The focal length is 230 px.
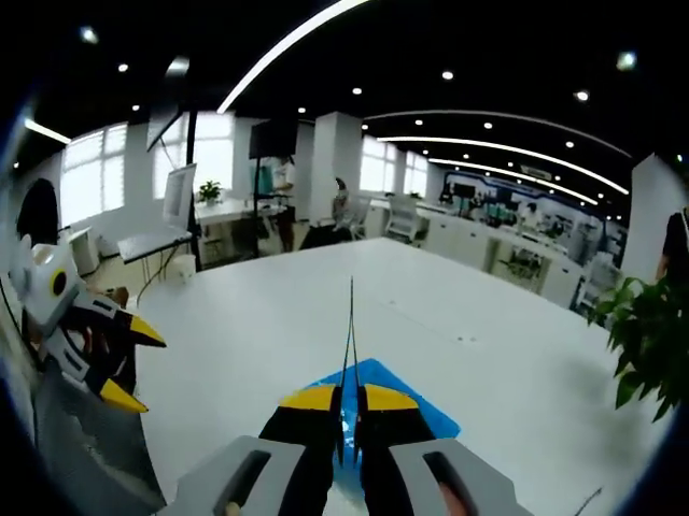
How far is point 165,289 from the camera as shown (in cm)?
50.4

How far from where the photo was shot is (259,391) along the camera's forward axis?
28.9cm

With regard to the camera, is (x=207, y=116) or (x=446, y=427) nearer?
(x=446, y=427)

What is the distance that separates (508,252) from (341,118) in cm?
392.6

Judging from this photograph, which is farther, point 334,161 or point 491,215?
point 491,215

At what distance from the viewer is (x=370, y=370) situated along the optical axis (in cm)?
30.9

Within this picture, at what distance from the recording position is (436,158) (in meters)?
5.291

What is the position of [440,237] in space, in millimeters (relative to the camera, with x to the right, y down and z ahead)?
(1137, -466, 2571)

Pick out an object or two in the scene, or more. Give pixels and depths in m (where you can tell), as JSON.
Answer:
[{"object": "container", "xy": [422, 406]}, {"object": "tweezers", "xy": [350, 316], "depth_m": 0.502}]

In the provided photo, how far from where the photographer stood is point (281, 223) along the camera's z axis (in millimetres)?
2535

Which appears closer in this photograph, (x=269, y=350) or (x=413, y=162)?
(x=269, y=350)

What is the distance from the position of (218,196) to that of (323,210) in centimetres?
207.3

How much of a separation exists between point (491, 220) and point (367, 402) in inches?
221.96

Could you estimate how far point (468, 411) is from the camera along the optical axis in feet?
0.890

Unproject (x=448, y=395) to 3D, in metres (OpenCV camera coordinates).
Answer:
(0.164, 0.193, 0.306)

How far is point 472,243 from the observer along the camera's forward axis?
2.293 metres

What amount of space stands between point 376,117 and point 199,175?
11.712 feet

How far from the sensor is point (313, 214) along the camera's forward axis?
14.594ft
